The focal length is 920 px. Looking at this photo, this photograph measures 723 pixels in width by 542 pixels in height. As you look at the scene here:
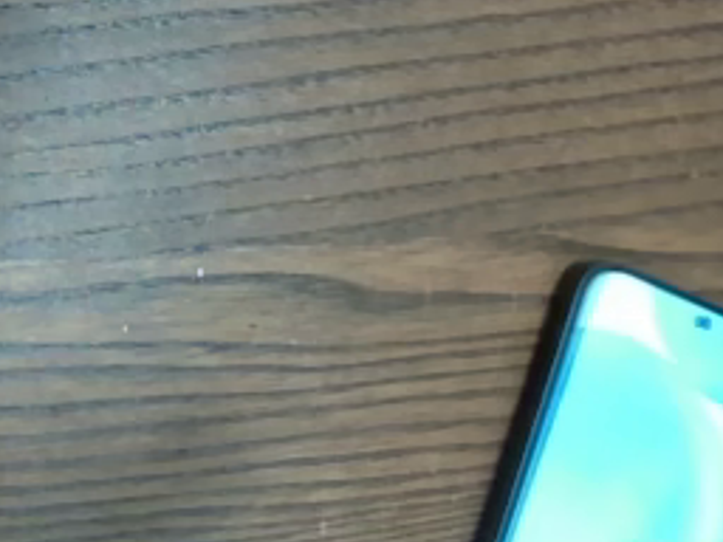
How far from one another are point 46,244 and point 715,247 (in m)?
0.174

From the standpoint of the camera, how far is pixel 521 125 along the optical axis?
0.225 meters

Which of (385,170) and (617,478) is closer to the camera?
(385,170)

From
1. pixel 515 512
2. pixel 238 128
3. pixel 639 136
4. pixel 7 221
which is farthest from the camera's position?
pixel 639 136

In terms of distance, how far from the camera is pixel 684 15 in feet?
0.809

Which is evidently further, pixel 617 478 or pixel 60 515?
pixel 617 478

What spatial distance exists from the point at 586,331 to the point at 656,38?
7.6 centimetres

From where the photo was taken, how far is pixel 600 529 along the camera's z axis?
232mm

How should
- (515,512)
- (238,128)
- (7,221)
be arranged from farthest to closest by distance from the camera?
(515,512)
(238,128)
(7,221)

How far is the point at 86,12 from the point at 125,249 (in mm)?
47

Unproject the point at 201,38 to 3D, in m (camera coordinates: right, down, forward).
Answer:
(-0.033, -0.047, 0.187)

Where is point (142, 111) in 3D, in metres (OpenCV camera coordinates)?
(-0.044, -0.032, 0.182)

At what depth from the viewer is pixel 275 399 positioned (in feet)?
0.651

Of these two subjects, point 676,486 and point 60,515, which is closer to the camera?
point 60,515

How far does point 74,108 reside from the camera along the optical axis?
17.5cm

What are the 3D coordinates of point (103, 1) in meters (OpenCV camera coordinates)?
(-0.051, -0.053, 0.177)

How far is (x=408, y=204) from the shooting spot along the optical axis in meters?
0.212

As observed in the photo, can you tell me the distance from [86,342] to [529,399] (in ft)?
0.362

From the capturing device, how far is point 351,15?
0.665 feet

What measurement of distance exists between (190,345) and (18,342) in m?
0.035

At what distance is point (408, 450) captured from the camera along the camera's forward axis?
0.215 meters

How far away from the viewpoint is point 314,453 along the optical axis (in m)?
0.204

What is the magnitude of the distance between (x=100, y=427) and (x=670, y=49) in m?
0.168
